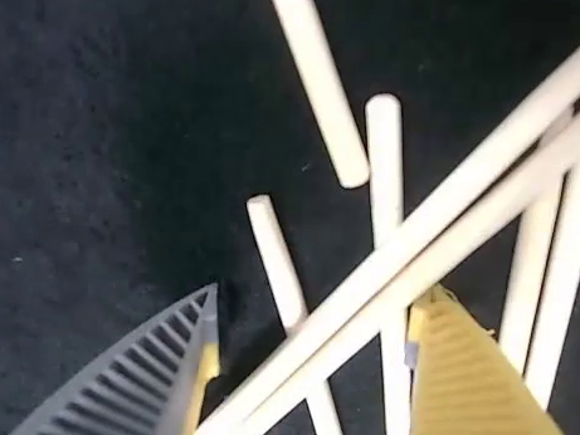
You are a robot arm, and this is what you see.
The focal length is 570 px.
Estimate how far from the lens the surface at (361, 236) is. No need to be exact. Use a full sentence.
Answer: The z-distance from the camera to the surface at (361, 236) is 0.11 meters.
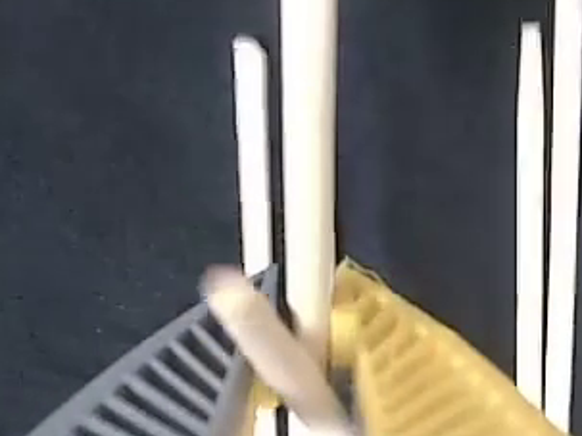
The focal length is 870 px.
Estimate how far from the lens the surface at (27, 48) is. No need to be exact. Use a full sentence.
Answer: The z-distance from the camera to the surface at (27, 48) is 0.22 meters.
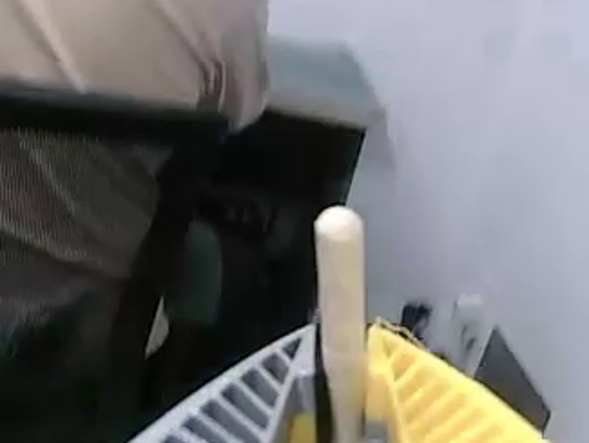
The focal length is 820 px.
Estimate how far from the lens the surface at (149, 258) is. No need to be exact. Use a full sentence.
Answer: The z-distance from the camera to the surface at (149, 258) is 0.74 meters.
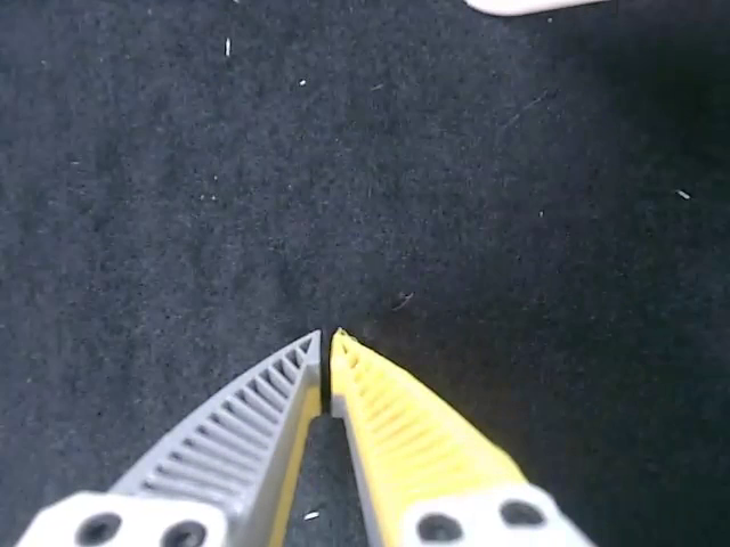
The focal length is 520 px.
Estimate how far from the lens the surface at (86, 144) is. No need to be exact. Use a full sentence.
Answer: The z-distance from the camera to the surface at (86, 144) is 0.15 meters.
